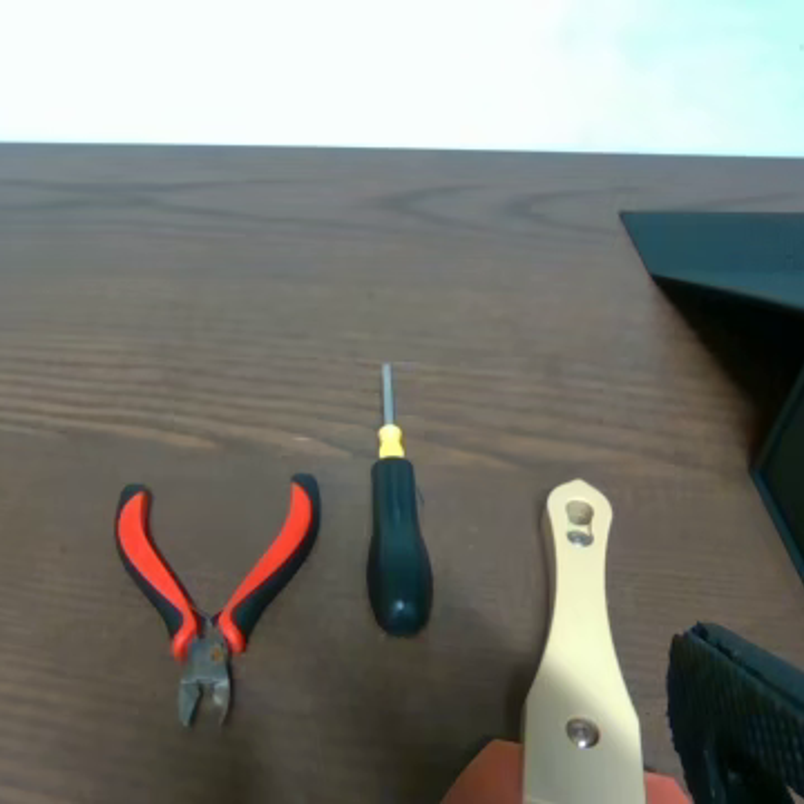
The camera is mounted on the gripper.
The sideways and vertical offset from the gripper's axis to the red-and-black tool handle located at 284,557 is 1.4cm to the left and 10.4cm down.
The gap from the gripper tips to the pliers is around 17.3cm.
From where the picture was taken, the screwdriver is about 26.5cm away.
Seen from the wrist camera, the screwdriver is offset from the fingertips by 2.8cm to the right.
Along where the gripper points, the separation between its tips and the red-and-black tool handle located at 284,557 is 15.4cm.
